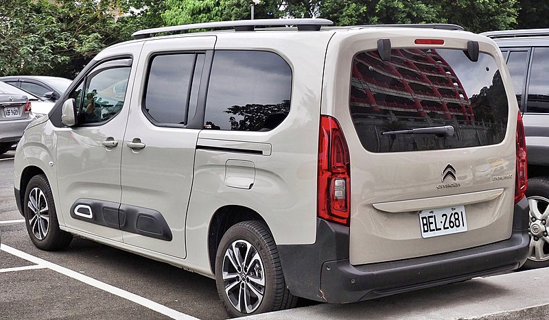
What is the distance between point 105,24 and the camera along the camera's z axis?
119 feet

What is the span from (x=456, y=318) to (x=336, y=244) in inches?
33.8

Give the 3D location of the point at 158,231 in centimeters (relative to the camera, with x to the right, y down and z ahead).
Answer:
(-79, 48, 545)

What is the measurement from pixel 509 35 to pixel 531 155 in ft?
4.11

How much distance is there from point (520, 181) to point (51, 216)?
151 inches

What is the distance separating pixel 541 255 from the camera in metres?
6.31

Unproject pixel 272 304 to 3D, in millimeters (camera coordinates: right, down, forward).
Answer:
(-10, 833, 4625)

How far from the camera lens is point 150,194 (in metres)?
5.51

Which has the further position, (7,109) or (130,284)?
(7,109)

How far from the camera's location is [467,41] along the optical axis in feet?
16.2

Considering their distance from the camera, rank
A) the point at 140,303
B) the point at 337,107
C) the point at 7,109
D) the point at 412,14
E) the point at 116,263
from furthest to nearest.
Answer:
1. the point at 412,14
2. the point at 7,109
3. the point at 116,263
4. the point at 140,303
5. the point at 337,107

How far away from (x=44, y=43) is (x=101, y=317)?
2925 cm

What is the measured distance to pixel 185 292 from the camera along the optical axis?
19.0ft

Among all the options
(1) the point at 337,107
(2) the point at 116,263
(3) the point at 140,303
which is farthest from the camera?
(2) the point at 116,263

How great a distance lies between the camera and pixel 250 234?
15.5 feet

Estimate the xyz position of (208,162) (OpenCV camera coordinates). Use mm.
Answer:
(-406, 13, 4984)

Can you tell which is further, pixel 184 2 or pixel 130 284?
pixel 184 2

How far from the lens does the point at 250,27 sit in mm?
5090

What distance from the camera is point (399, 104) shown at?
4.54m

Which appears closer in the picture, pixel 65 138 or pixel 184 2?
pixel 65 138

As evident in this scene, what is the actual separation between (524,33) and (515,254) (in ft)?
8.25

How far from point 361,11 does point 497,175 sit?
2851cm

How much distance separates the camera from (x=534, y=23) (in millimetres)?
36625
